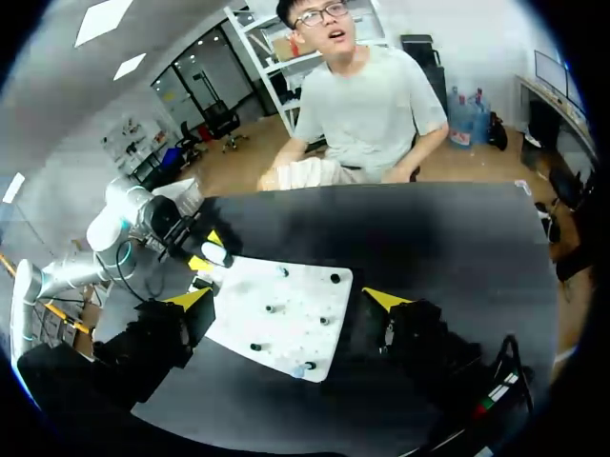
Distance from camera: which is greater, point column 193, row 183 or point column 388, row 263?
Point column 193, row 183.
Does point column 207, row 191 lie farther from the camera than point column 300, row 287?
Yes.
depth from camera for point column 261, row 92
328.5 centimeters.
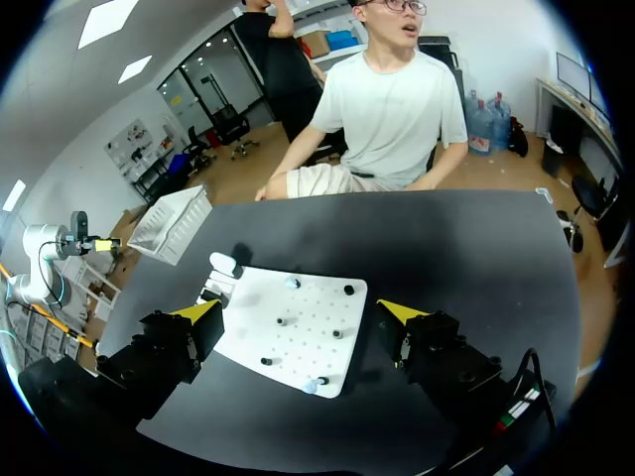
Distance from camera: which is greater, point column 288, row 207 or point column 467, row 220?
Point column 288, row 207.
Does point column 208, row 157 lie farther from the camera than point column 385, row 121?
Yes.
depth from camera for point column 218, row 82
323.4 centimeters.
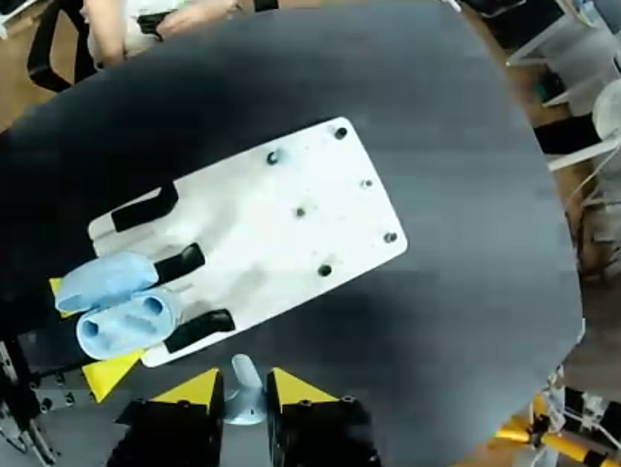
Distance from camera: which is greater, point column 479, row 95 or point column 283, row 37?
Point column 479, row 95.
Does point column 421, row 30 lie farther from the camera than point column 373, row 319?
Yes.
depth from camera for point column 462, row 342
34.7 centimeters.
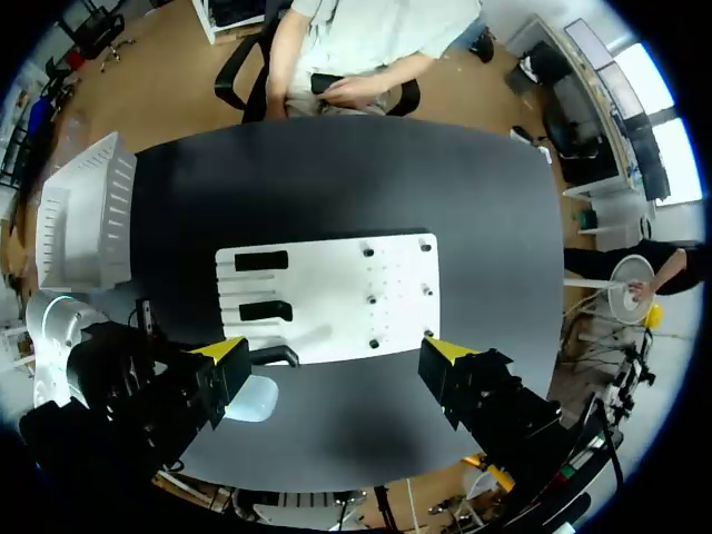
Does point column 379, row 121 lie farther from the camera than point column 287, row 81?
No.
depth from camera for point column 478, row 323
32.6 centimeters.
